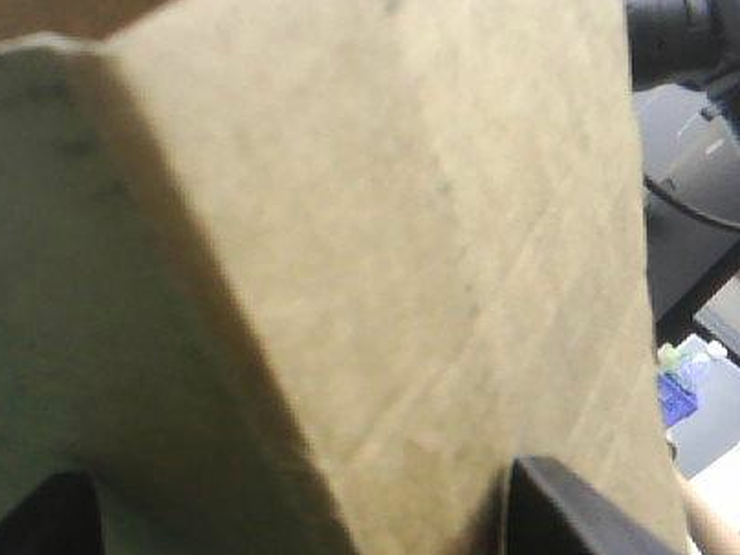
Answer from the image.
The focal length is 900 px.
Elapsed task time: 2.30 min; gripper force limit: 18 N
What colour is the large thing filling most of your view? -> It is a tan brown colour.
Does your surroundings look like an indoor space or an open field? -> It looks like an indoor space.
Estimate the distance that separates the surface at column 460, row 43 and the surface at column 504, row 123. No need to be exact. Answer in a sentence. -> That's roughly 16 mm.
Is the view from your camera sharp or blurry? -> Blurry, especially up close.
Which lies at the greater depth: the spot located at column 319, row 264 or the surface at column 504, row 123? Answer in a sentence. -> It would be the surface at column 504, row 123.
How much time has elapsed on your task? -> The elapsed task time is 2.30 min.
